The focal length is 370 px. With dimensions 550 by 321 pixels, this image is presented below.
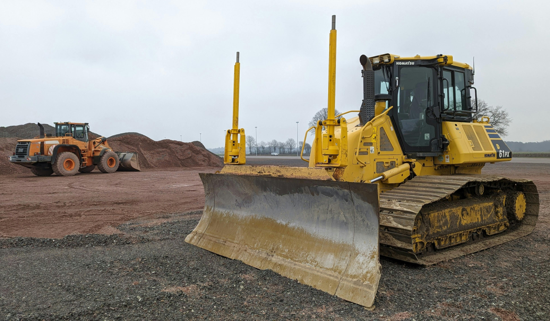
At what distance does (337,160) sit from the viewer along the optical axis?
16.0ft

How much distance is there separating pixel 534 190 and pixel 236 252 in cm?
563

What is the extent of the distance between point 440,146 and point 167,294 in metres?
4.80

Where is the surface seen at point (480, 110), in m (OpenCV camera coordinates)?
(19.15, -4.63, 34.38)

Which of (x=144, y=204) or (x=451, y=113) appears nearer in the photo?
(x=451, y=113)

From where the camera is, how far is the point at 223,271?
14.4 ft

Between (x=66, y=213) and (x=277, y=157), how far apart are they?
53.4 m

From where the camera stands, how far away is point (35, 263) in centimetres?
457

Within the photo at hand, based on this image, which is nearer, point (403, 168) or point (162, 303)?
point (162, 303)

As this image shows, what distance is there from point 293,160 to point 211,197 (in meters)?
40.1

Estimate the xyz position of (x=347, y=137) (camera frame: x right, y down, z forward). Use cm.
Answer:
(95, -30, 488)

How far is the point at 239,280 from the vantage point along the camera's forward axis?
4.07m

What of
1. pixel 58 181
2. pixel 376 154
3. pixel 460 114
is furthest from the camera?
pixel 58 181

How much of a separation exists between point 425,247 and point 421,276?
0.78 meters

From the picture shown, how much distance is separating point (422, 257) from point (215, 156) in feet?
90.1

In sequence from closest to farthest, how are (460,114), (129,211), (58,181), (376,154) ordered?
1. (376,154)
2. (460,114)
3. (129,211)
4. (58,181)

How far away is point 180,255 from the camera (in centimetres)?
502

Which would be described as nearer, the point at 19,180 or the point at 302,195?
the point at 302,195

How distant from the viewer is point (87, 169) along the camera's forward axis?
2072 cm

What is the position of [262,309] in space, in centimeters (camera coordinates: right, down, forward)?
(-11, 134, 332)

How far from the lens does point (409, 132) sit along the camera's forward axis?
19.6 ft

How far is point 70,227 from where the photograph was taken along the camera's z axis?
22.9 feet

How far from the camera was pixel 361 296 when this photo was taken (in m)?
3.50
